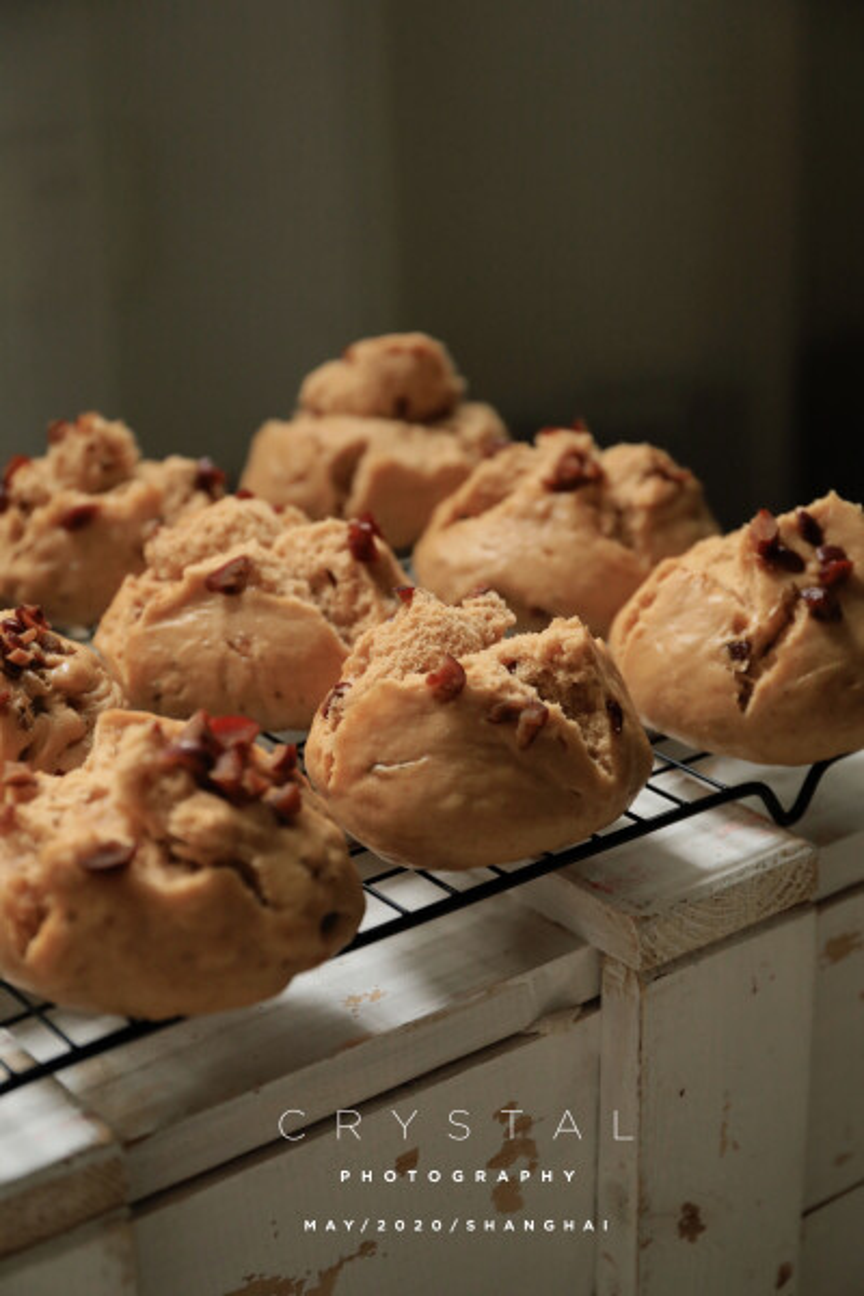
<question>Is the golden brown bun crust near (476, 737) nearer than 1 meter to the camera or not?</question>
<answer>yes</answer>
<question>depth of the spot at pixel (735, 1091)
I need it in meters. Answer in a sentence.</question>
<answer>The spot at pixel (735, 1091) sits 0.608 meters from the camera.</answer>
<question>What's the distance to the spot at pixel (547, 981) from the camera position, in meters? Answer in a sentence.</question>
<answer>The spot at pixel (547, 981) lies at roughly 0.581 meters from the camera.</answer>
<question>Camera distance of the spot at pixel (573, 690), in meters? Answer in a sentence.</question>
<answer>The spot at pixel (573, 690) appears at a camera distance of 0.588 meters.</answer>
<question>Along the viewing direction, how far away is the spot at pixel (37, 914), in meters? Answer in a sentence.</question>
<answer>The camera is separated from the spot at pixel (37, 914) by 0.522 meters.</answer>
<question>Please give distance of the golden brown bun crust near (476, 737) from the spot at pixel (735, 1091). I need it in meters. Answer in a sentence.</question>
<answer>The direct distance between the golden brown bun crust near (476, 737) and the spot at pixel (735, 1091) works out to 0.109 meters.</answer>
